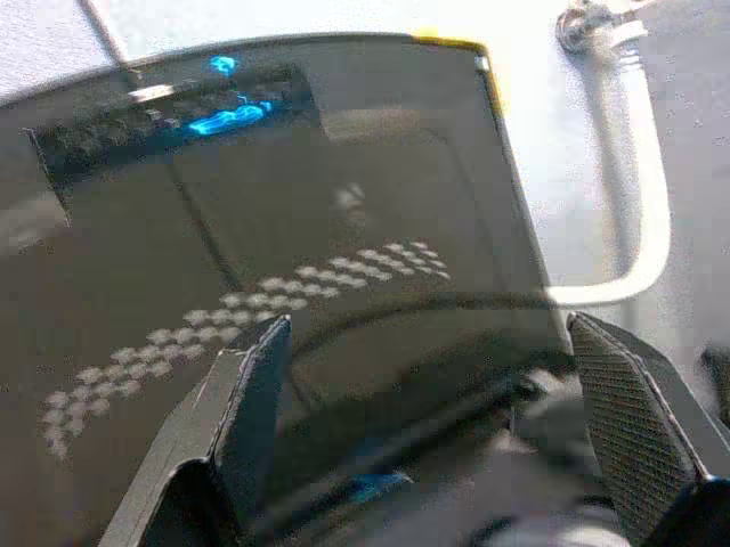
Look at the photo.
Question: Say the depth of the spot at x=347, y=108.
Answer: 29.1 centimeters

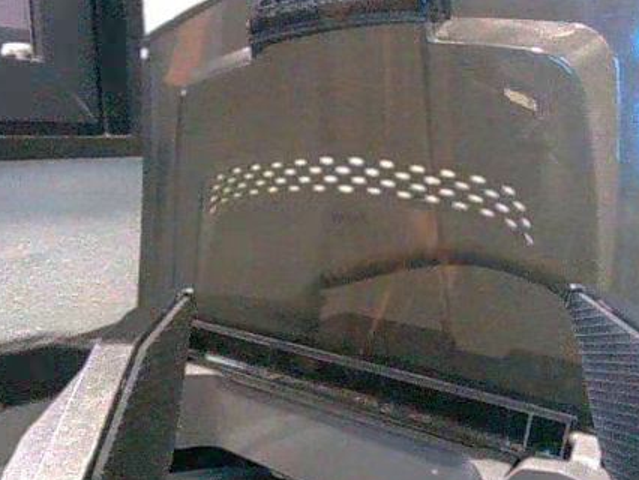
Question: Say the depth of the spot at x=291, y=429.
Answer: 43.8 centimeters

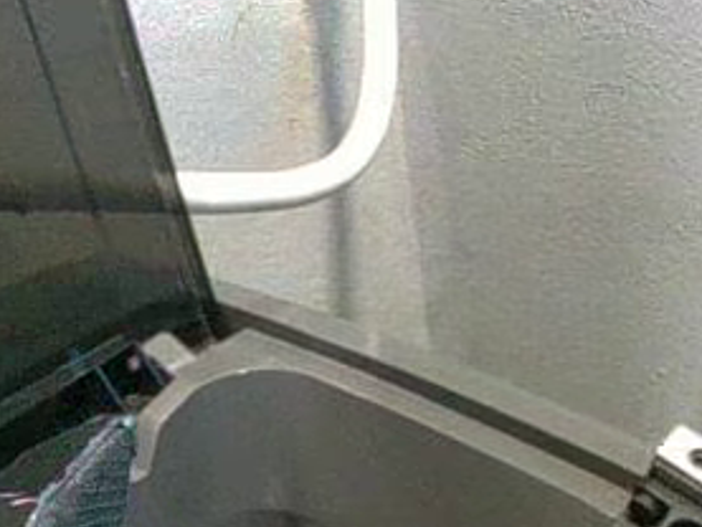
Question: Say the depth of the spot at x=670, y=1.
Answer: 62.5 centimeters

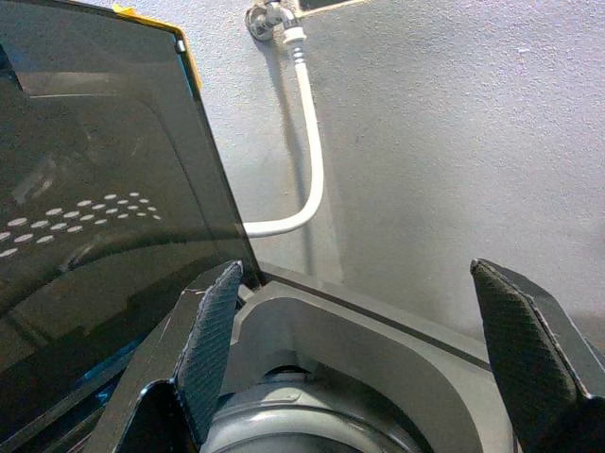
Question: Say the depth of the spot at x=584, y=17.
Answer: 45.7 centimeters

